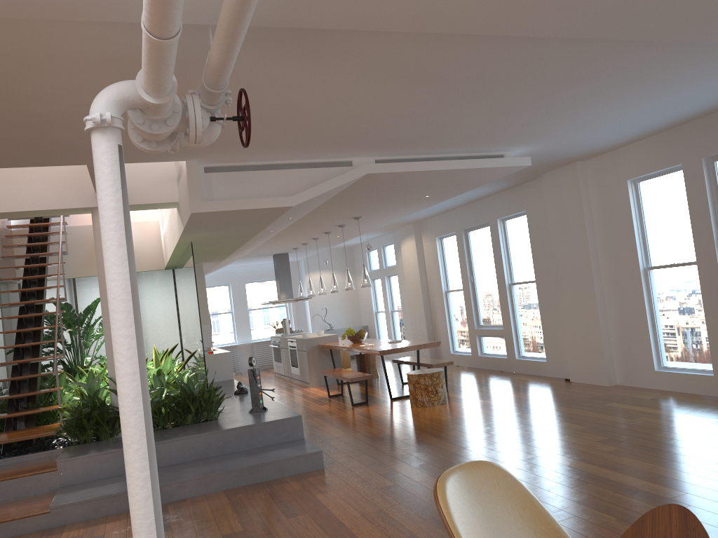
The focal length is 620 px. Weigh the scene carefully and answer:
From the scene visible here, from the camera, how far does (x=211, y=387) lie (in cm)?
619

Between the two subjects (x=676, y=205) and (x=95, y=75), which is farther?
(x=676, y=205)

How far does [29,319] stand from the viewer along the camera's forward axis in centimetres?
743

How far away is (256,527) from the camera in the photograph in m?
4.01

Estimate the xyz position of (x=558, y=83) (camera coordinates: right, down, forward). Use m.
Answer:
(1.39, -1.30, 4.34)

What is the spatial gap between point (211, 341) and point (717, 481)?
9876 mm

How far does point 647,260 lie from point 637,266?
0.13 m

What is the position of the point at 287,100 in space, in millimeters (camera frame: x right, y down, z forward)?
(-457, -1083, 3995)

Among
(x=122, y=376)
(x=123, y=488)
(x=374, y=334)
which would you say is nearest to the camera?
(x=122, y=376)

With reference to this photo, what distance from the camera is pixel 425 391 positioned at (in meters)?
7.46

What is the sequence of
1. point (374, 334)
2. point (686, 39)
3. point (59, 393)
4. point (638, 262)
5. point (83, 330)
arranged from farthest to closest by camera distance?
point (374, 334) → point (83, 330) → point (638, 262) → point (59, 393) → point (686, 39)

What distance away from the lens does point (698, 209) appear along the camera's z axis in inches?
240

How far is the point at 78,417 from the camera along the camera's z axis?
5741mm

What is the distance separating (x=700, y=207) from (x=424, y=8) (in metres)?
4.55

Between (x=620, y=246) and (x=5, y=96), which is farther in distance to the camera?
(x=620, y=246)

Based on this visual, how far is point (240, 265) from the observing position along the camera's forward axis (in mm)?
14548

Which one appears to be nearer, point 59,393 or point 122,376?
point 122,376

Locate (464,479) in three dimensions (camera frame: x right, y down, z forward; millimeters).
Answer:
(377, 753, 2223)

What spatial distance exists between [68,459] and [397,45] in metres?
4.23

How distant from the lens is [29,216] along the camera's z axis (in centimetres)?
602

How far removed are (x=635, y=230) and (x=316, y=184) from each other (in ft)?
12.1

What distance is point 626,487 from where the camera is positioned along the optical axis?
3.91 metres

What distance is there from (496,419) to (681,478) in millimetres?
2438
